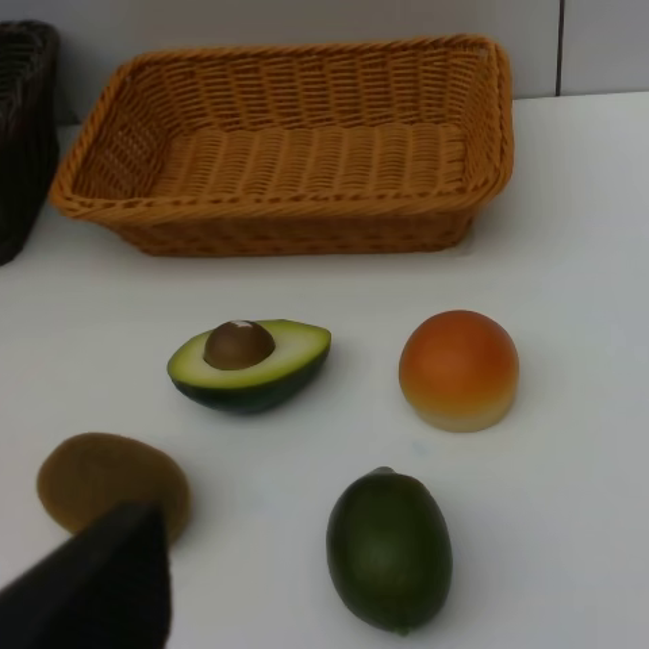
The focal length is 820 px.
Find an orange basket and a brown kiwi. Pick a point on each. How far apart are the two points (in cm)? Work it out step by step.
Orange basket: at (365, 148), depth ≈ 65.5 cm
Brown kiwi: at (95, 472), depth ≈ 39.9 cm
Difference across the image ≈ 24.1 cm
Depth difference = 65.5 - 39.9 = 25.6 cm
Total distance = √(difference across the image² + depth difference²) = √(24.1² + 25.6²) = 35.2 cm
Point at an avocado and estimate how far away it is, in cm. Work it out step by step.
Pixel: (387, 540)
Opposite edges: (354, 483), (424, 622)
Size in the image = √((424 - 354)² + (622 - 483)²) = 156 px
Real size ≈ 6.8 cm
Distance from the camera = focal length × real size / size in the image = 820 × 6.8 / 156 = 35.7 cm
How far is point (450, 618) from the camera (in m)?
0.388
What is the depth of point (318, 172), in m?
0.639
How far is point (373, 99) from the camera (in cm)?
65.8
